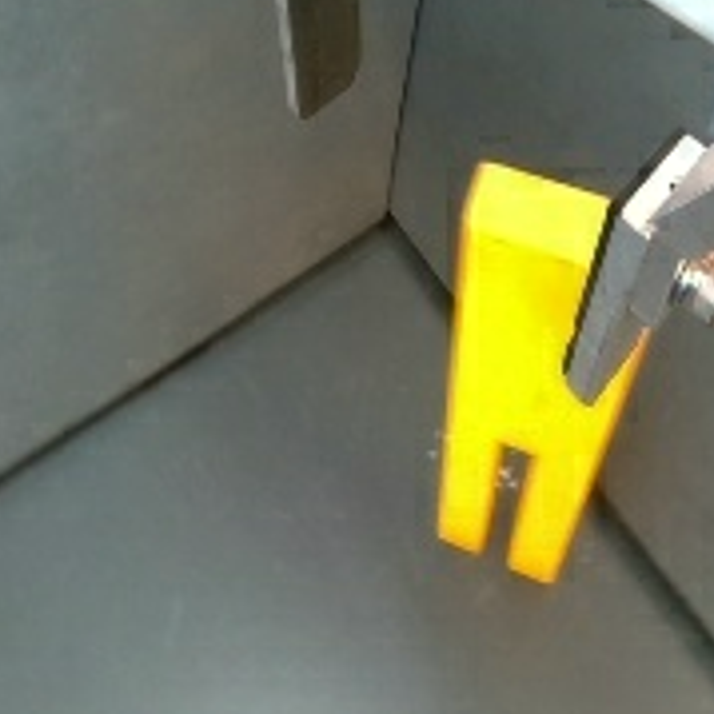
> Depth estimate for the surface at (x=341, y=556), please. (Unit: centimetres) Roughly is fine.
From where the picture was taken, the surface at (x=341, y=556) is about 28cm away.
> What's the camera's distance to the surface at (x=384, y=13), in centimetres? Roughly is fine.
The camera sees the surface at (x=384, y=13) at a depth of 35cm.
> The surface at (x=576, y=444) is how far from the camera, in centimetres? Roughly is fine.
Relative to the camera, the surface at (x=576, y=444) sits at a depth of 20cm.
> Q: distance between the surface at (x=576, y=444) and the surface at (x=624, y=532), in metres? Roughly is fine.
The distance from the surface at (x=576, y=444) to the surface at (x=624, y=532) is 0.10m.
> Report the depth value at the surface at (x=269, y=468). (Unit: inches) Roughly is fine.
The surface at (x=269, y=468) appears at a camera distance of 12in.
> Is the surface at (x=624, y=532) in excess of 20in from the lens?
No.
